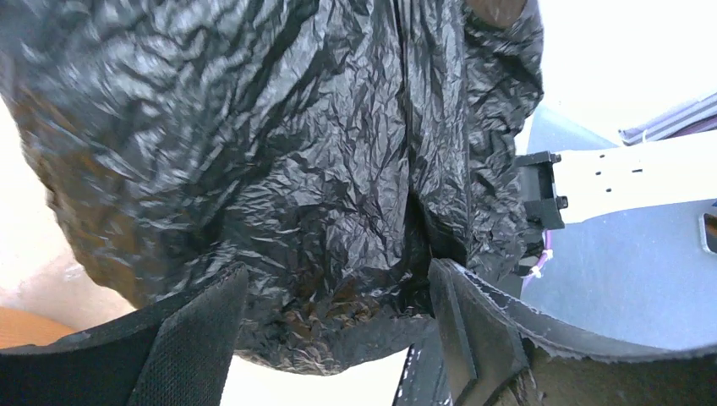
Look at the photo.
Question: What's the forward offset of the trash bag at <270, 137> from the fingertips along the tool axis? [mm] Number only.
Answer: 32

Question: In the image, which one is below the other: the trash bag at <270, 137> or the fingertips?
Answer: The fingertips.

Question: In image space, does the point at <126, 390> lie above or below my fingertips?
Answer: Below.

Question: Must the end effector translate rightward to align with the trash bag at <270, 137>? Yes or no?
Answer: No.

